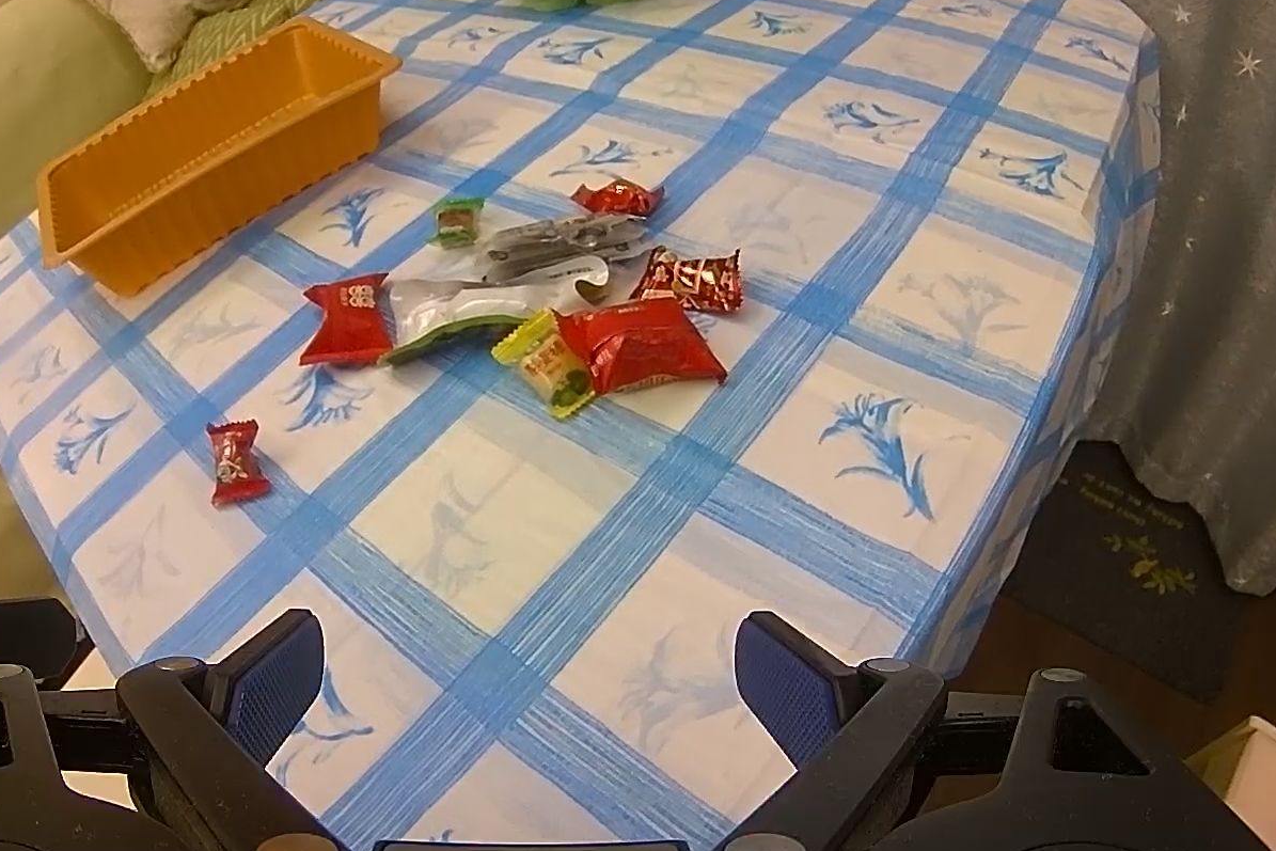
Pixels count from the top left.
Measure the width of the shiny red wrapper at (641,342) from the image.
Approximately 0.036 meters.
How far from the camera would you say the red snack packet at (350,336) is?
Approximately 0.397 meters.
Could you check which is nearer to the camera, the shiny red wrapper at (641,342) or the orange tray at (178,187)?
The shiny red wrapper.
